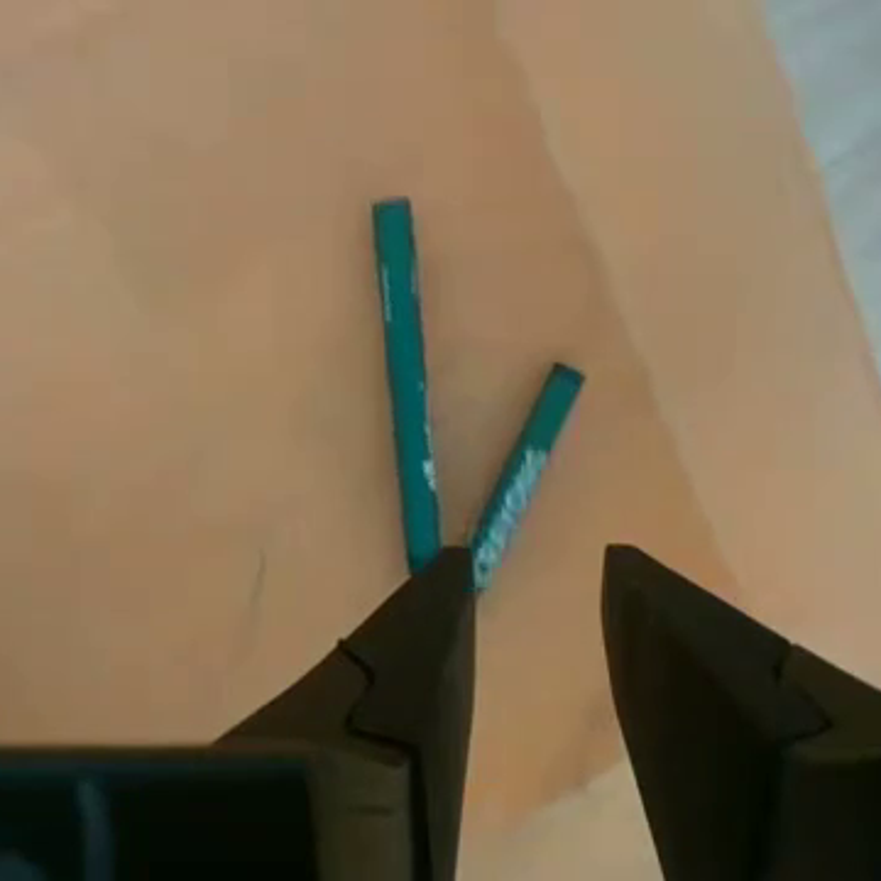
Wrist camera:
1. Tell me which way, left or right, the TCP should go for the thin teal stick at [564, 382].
right
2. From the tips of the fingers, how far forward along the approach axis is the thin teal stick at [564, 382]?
around 2.8 in
